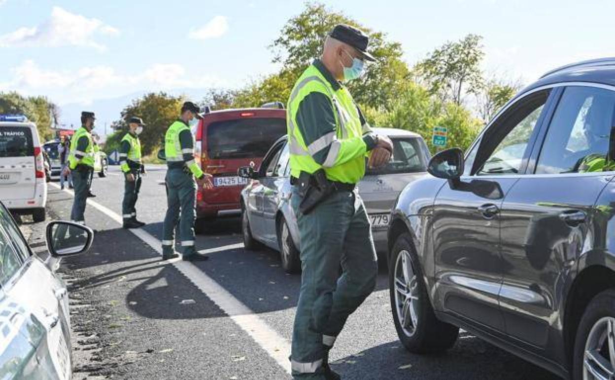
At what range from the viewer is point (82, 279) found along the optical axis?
373 inches

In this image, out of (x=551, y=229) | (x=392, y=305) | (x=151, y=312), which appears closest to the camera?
(x=551, y=229)

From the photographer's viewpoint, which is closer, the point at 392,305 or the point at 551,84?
the point at 551,84

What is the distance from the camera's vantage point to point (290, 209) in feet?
30.6

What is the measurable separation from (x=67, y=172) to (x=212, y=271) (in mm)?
22879

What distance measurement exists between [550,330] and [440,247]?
4.23ft

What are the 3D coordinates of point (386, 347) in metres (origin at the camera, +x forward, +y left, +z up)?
(5.99, -0.55, -1.09)

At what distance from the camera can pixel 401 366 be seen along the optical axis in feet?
17.9

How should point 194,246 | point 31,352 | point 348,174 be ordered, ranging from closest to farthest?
point 31,352 → point 348,174 → point 194,246

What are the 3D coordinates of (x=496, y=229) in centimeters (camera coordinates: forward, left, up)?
(432, -95, -20)

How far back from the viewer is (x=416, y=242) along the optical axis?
5465 mm

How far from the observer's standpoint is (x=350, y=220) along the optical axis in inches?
197

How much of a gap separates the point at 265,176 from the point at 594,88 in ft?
23.0

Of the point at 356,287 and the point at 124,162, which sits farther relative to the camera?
the point at 124,162

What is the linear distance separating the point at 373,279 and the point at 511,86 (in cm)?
4586

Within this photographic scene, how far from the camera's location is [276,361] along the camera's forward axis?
5.73 m

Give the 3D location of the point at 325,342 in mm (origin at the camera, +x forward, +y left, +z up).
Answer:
(5090, -106, -896)

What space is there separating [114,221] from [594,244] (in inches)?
545

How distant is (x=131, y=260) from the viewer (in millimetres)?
11000

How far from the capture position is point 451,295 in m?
4.97

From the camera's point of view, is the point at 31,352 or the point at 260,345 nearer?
the point at 31,352

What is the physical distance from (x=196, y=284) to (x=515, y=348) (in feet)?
17.0

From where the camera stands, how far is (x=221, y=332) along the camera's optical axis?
262 inches
